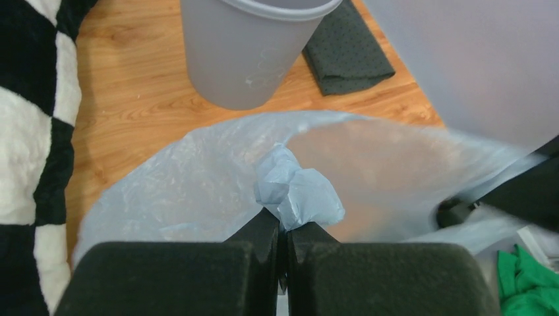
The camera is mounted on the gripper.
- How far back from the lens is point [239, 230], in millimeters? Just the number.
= 93
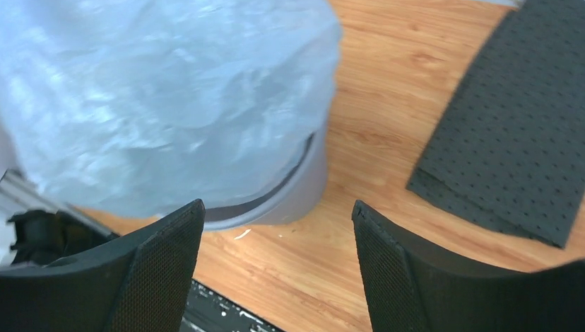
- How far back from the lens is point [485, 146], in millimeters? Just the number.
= 490
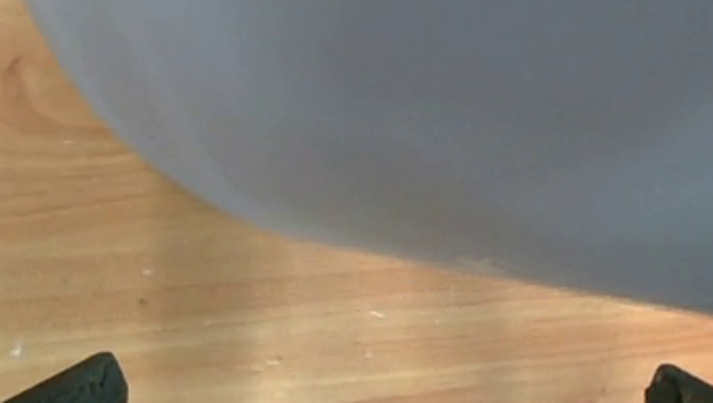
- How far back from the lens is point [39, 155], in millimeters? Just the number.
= 210
